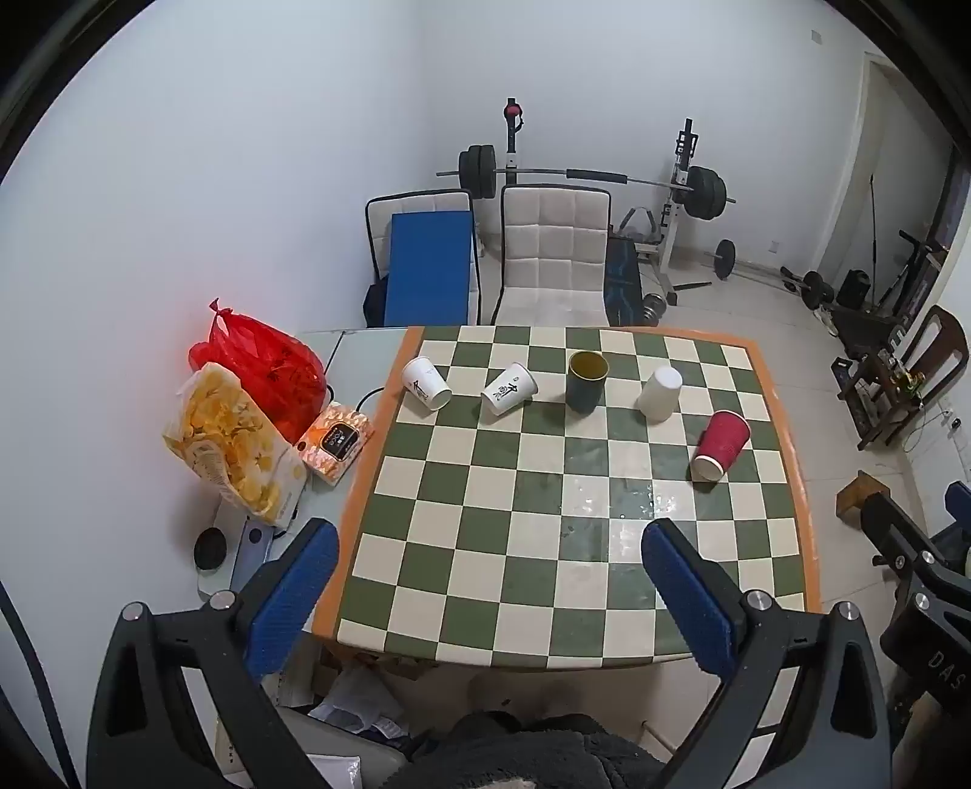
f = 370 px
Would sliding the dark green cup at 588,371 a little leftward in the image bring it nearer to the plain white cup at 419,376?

yes

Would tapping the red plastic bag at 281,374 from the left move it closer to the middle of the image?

yes

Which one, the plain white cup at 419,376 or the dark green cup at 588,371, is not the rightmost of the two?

the plain white cup

